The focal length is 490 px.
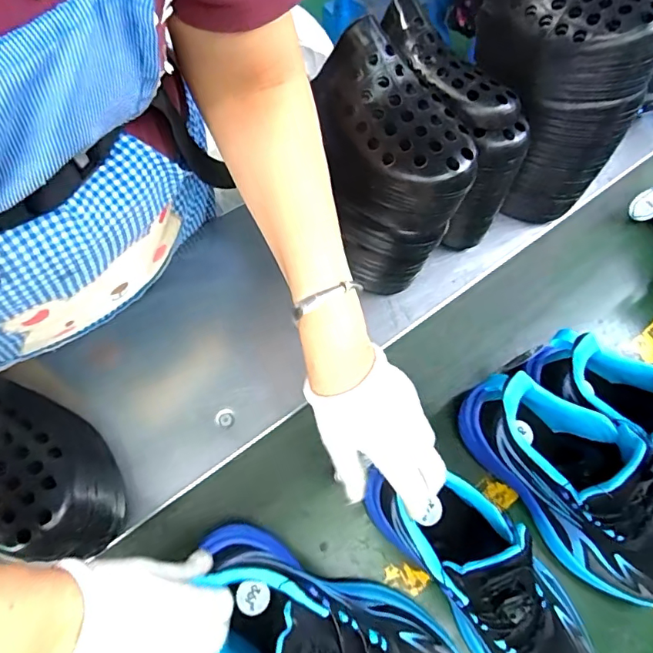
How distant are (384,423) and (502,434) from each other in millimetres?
141

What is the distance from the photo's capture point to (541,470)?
429 mm

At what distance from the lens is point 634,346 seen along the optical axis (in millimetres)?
570

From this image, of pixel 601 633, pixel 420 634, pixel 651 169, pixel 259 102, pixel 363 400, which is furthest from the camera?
pixel 651 169

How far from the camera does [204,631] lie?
1.175 feet

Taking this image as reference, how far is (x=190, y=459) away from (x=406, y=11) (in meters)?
0.458

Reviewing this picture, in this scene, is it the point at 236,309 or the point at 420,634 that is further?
the point at 236,309

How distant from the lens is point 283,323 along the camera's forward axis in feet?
1.724

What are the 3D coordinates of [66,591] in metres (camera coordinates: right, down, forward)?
(-0.147, 0.147, 0.296)

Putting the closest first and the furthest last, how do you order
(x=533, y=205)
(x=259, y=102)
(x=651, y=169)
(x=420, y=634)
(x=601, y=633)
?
(x=259, y=102) → (x=420, y=634) → (x=601, y=633) → (x=533, y=205) → (x=651, y=169)

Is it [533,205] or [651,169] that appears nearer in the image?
[533,205]

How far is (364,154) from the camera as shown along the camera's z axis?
38.5 centimetres

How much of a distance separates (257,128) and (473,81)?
21.9cm

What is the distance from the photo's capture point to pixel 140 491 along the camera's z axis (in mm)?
465

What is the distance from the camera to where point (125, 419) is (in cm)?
49.0

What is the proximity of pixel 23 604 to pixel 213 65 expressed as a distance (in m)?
0.321

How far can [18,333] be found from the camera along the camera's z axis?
33.2 centimetres

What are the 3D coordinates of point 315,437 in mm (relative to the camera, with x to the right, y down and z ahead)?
(-11, 106, 503)

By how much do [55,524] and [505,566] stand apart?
1.038ft

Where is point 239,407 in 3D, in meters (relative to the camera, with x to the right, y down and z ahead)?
(-0.085, 0.076, 0.494)

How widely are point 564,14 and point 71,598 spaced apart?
57.0 cm

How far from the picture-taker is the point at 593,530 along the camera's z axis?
44.4 cm

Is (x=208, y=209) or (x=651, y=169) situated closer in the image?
(x=208, y=209)
